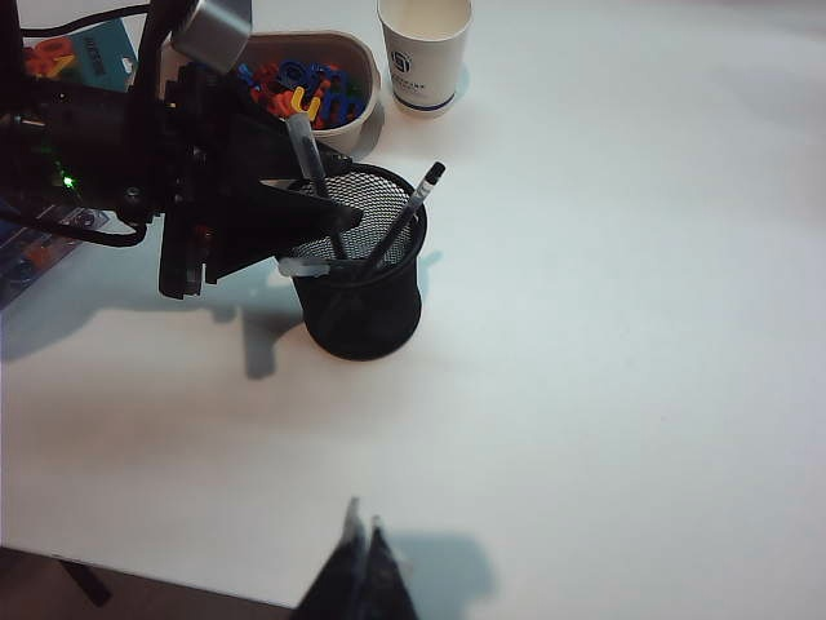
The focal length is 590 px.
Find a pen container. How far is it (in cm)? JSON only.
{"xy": [356, 317], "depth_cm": 36.1}
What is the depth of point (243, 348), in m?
0.41
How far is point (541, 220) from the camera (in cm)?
45.7
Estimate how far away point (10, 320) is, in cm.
41.4
